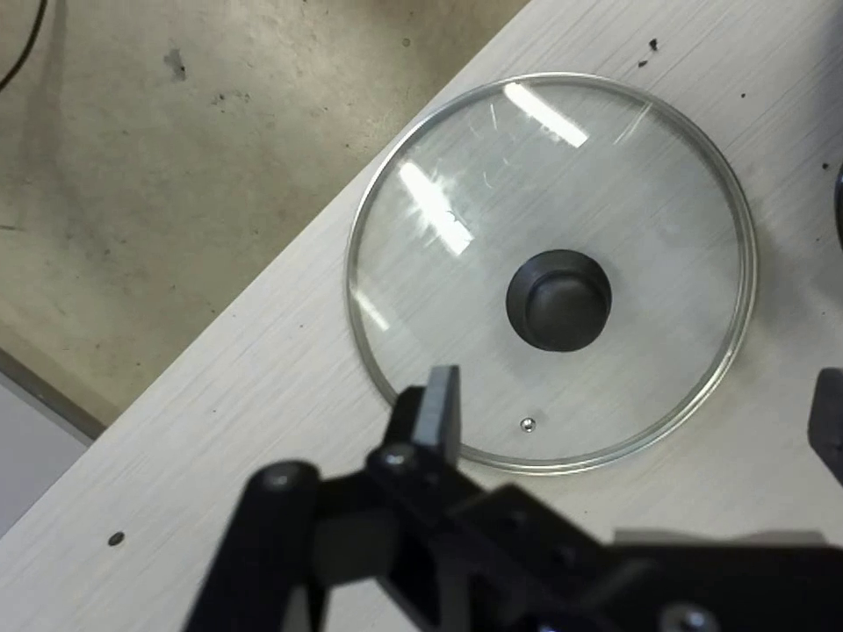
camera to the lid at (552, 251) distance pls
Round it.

Approx. 36 centimeters

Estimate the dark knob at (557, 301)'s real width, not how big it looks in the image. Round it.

Approx. 6 centimeters

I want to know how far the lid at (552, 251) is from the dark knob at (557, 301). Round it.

Approx. 3 centimeters

